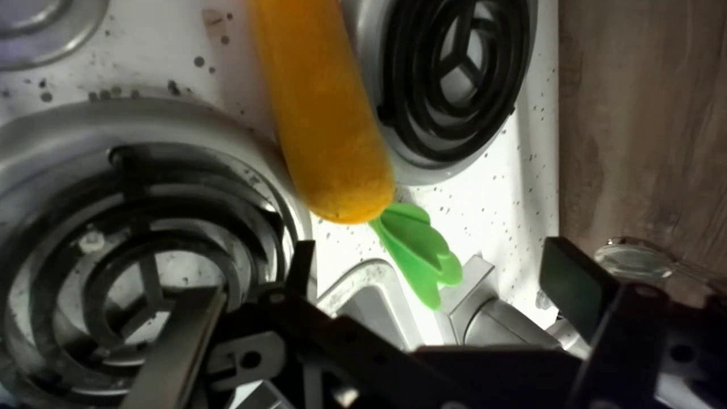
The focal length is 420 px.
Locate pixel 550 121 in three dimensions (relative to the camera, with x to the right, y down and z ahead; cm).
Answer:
(13.6, -6.2, 30.5)

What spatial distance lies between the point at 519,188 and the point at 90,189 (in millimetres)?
273

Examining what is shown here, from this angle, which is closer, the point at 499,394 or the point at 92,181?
the point at 499,394

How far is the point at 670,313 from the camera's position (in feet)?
0.334

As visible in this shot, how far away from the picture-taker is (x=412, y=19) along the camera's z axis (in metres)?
0.170

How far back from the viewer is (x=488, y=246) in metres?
0.314

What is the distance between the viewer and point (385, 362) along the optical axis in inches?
3.26

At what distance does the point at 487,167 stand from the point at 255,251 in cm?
17.0

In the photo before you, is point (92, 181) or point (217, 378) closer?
point (217, 378)

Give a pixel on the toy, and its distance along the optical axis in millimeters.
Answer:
(329, 125), 142 millimeters

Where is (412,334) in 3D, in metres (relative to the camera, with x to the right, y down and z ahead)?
(0.033, 0.089, 0.286)

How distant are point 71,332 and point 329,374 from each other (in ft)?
0.327

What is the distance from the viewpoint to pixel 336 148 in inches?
5.69

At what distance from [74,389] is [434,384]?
0.130 m

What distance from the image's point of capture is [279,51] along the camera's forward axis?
13.4 cm

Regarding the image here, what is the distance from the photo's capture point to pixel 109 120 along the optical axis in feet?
0.401

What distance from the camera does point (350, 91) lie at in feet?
0.472

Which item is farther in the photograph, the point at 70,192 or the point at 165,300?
the point at 165,300
